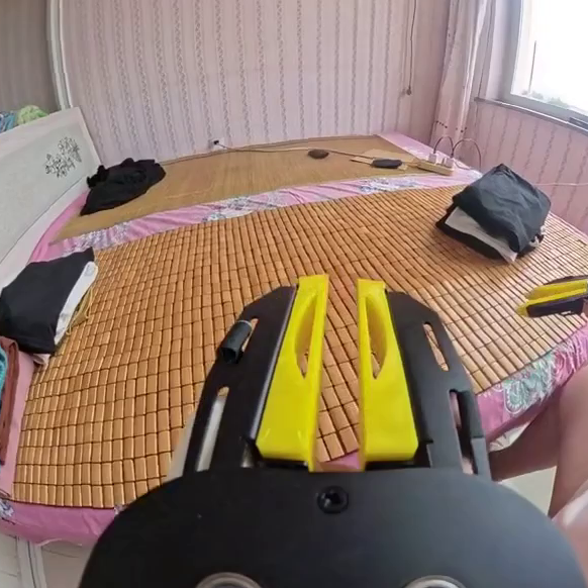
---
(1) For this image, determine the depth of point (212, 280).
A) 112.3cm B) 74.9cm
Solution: B
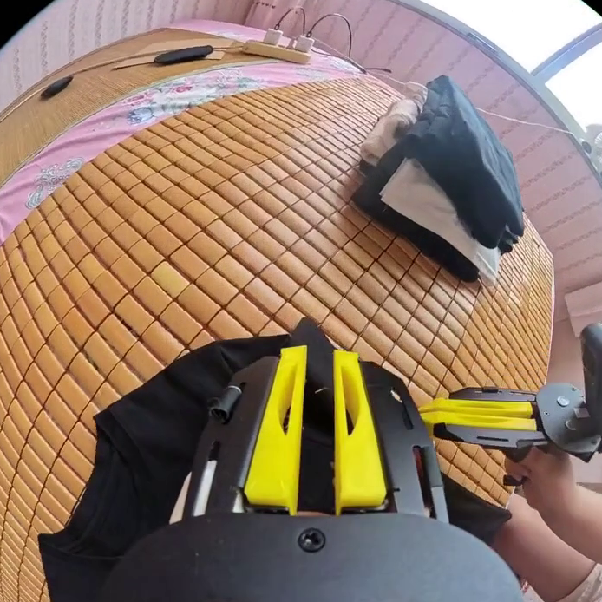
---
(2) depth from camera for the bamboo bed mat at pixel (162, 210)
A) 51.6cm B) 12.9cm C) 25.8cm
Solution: C
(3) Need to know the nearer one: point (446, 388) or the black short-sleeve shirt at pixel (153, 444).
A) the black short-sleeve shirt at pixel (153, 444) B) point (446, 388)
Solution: A
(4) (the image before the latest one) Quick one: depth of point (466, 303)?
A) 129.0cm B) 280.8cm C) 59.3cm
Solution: C
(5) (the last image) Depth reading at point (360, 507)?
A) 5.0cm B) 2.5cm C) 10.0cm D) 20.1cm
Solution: A
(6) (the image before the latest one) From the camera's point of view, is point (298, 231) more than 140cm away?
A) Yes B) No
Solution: B
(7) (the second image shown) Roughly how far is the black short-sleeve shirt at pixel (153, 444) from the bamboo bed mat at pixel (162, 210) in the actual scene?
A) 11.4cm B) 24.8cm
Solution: B
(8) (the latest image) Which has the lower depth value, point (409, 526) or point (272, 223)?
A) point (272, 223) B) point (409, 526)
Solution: B
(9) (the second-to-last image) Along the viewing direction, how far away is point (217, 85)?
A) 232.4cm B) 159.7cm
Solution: B
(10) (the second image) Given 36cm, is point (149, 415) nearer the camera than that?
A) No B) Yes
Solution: B
